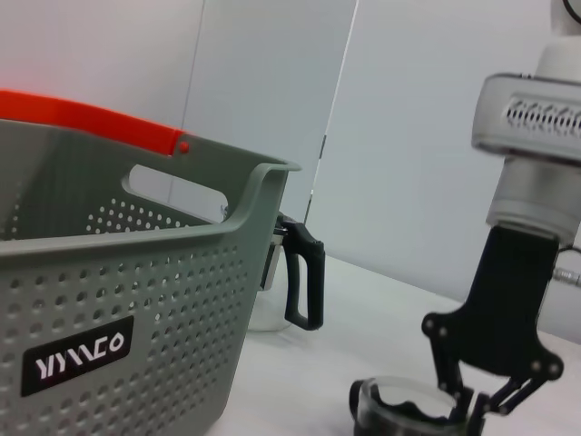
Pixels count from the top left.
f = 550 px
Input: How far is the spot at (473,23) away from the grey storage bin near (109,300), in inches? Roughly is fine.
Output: ~30 in.
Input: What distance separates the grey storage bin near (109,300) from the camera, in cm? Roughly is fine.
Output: ~25 cm.
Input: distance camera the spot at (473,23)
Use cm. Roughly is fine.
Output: ~84 cm.
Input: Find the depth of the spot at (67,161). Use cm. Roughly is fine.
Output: ~48 cm.
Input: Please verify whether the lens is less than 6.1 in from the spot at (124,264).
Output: No.
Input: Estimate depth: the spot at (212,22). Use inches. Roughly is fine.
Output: ~25 in.
